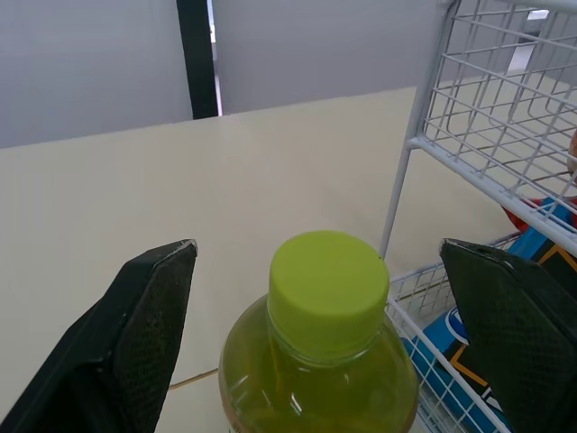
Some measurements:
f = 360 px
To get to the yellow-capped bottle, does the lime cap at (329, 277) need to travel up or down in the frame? down
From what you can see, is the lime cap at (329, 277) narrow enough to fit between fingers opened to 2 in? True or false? true
